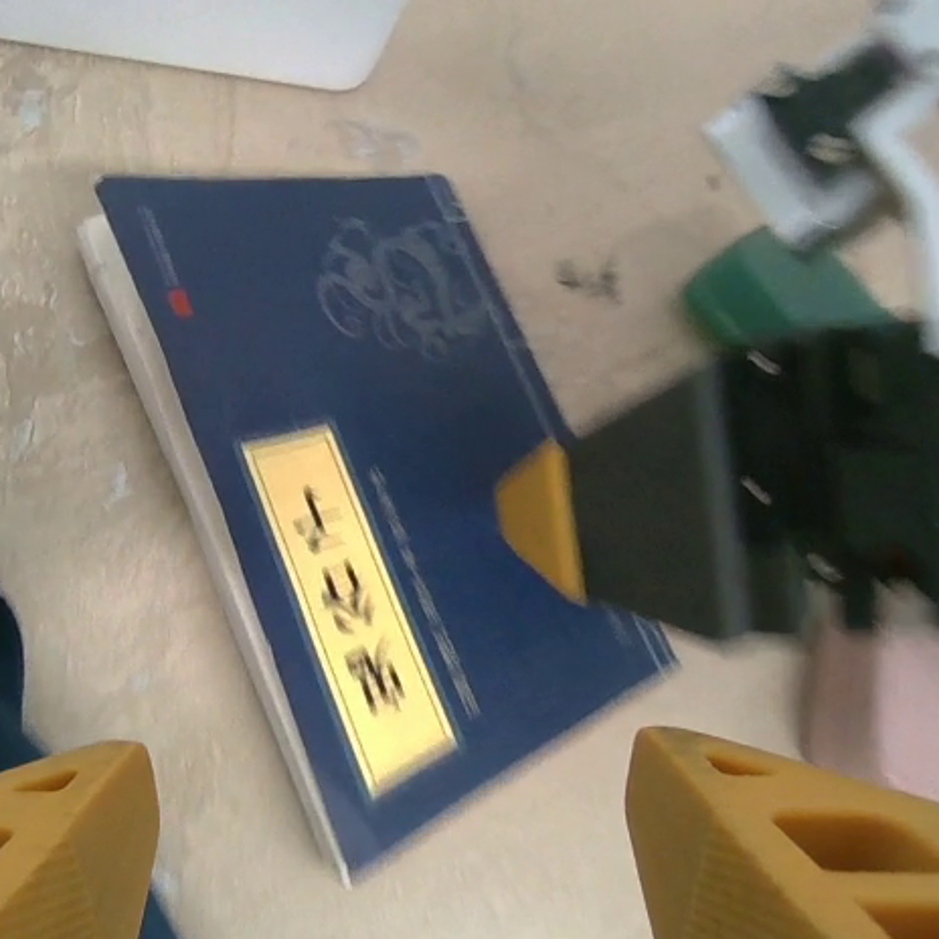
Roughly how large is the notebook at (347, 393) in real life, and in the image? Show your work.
True span ≈ 18.4 cm
Opposite edges: (258, 179), (505, 771)
Span in the image = √((505 − 258)² + (771 − 179)²) = 641 px
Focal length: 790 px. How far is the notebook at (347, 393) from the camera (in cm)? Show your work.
Depth = focal length × true span / span in the image = 790 × 18.4 / 641 = 22.7 cm
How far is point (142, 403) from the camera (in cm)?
21.7
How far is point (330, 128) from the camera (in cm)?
27.3
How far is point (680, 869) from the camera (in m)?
0.079
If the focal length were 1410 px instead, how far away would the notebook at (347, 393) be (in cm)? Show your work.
Depth = focal length × true span / span in the image = 1410 × 18.4 / 641 = 40.5 cm
